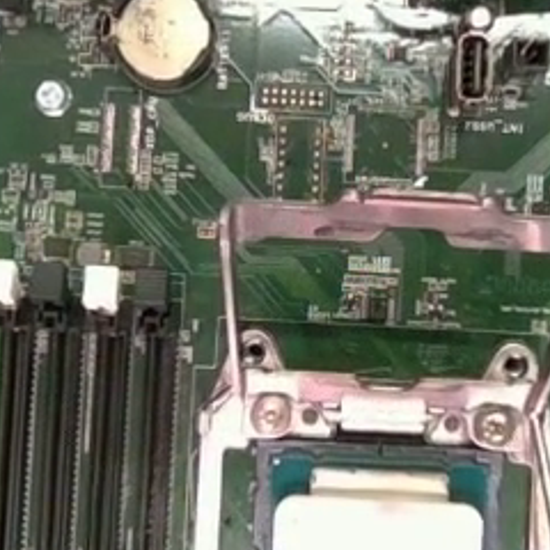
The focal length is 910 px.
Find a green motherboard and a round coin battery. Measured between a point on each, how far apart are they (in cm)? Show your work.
Green motherboard: pixel (294, 46), depth ≈ 19.8 cm
Round coin battery: pixel (156, 35), depth ≈ 19.2 cm
Gap across the image ≈ 2.9 cm
Depth gap = 19.8 − 19.2 = 0.6 cm
Total distance = √(gap across the image² + depth gap²) = √(2.9² + 0.6²) = 3.0 cm
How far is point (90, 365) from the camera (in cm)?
18.9
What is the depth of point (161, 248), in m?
0.195
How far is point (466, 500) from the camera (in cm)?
18.8
